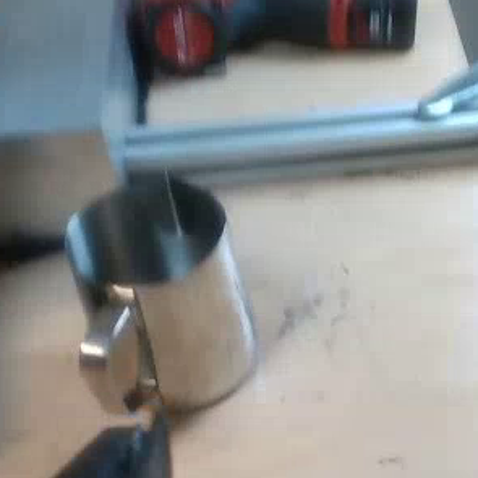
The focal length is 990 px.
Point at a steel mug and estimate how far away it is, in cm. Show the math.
Pixel: (146, 250)
Endpoints: (133, 184), (178, 408)
Size in the image = √((178 - 133)² + (408 - 184)²) = 228 px
True size ≈ 10.9 cm
Distance from the camera = focal length × true size / size in the image = 990 × 10.9 / 228 = 47.3 cm
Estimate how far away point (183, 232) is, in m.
0.488
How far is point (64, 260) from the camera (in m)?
0.563
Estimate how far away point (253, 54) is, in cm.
70.0
